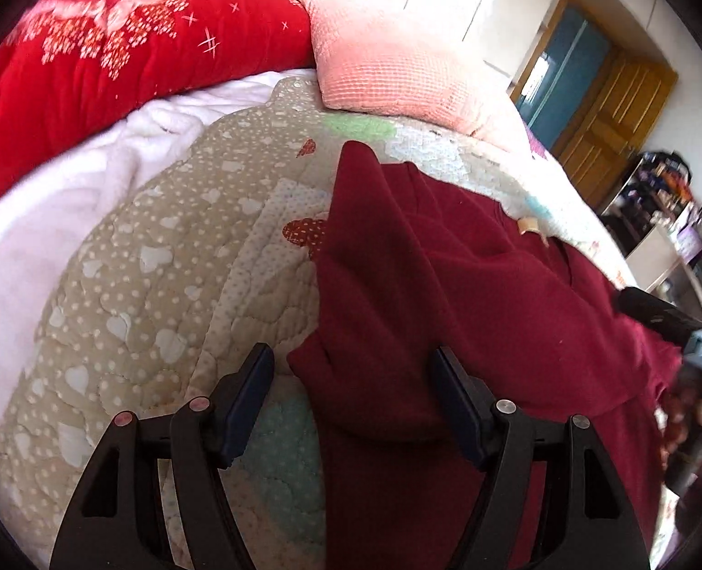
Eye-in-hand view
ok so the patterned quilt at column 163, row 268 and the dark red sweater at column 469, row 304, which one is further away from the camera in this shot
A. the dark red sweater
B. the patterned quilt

A. the dark red sweater

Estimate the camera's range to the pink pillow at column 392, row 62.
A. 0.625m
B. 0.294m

B. 0.294m

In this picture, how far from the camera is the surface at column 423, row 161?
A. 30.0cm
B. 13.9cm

A. 30.0cm

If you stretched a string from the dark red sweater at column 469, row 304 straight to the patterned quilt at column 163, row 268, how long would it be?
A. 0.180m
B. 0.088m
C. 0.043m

A. 0.180m

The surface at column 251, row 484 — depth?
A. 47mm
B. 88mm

B. 88mm

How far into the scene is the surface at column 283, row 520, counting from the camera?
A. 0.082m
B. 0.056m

A. 0.082m

